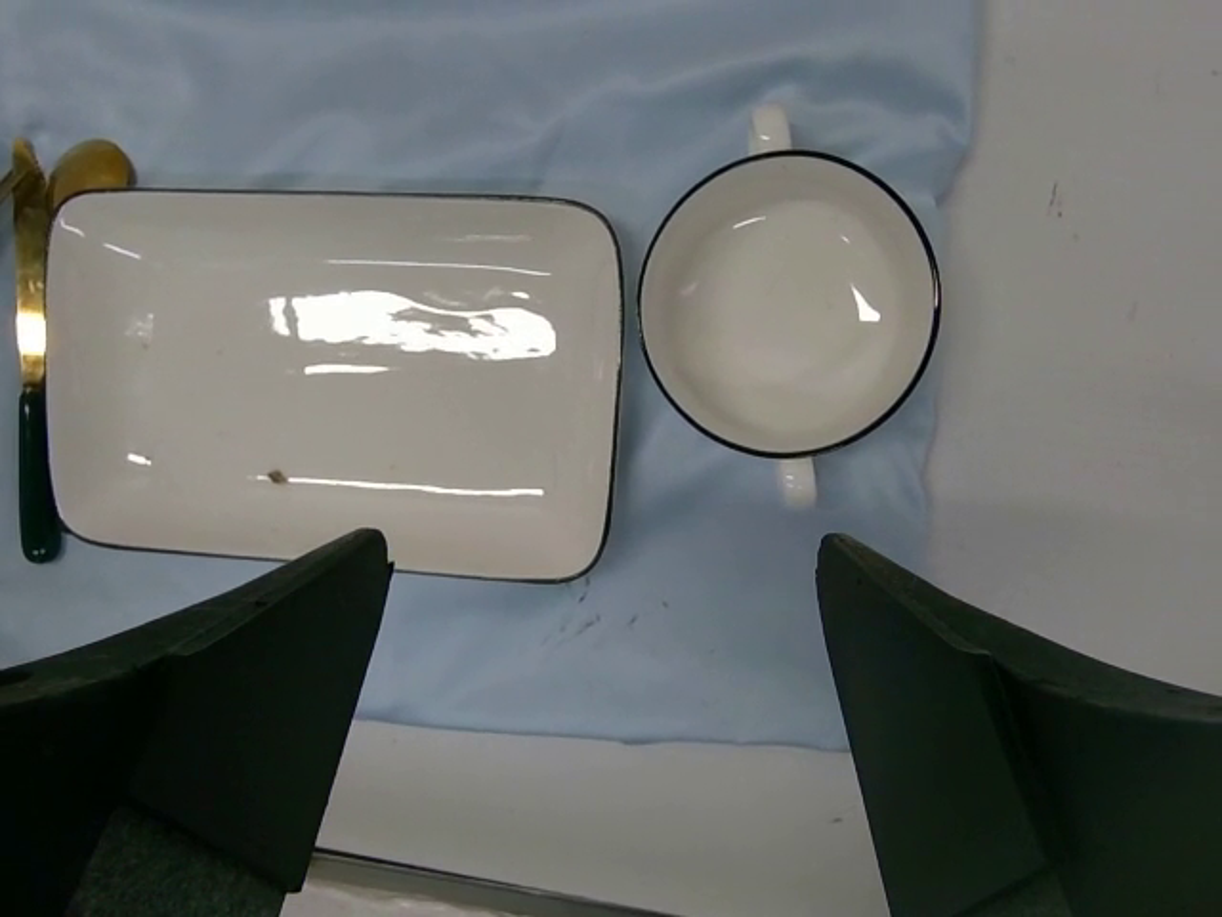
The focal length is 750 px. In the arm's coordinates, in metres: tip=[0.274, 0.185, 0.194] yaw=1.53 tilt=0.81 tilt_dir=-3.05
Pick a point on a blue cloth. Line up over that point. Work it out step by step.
Blue cloth: pixel (608, 104)
Spot straight below the gripper: (673, 471)
Error right in the picture ≈ -0.027 m
Error up in the picture ≈ 0.152 m
Picture right, in the arm's axes = (cos(yaw), sin(yaw)) = (cos(1.53), sin(1.53)) = (0.041, 0.999)
Picture up, in the arm's axes = (-sin(yaw), cos(yaw)) = (-0.999, 0.041)
Move = error right × picture right + error up × picture up = -0.027 × (0.041, 0.999) + 0.152 × (-0.999, 0.041) = (-0.153, -0.021) m
New position = tip + move = (0.274, 0.185) + (-0.153, -0.021) = (0.121, 0.164) m
Length of the move = √((-0.153)² + (-0.021)²) = 0.154 m
Lined up to begin with (within 0.02 m)? 0.154 ≥ 0.02, so no
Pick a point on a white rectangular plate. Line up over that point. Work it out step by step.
White rectangular plate: pixel (287, 371)
Spot straight below the gripper: (673, 471)
Error right in the picture ≈ -0.168 m
Error up in the picture ≈ 0.043 m
Picture right, in the arm's axes = (cos(yaw), sin(yaw)) = (cos(1.53), sin(1.53)) = (0.041, 0.999)
Picture up, in the arm's axes = (-sin(yaw), cos(yaw)) = (-0.999, 0.041)
Move = error right × picture right + error up × picture up = -0.168 × (0.041, 0.999) + 0.043 × (-0.999, 0.041) = (-0.050, -0.166) m
New position = tip + move = (0.274, 0.185) + (-0.050, -0.166) = (0.224, 0.019) m
Length of the move = √((-0.050)² + (-0.166)²) = 0.173 m
Lined up to begin with (within 0.02 m)? 0.173 ≥ 0.02, so no
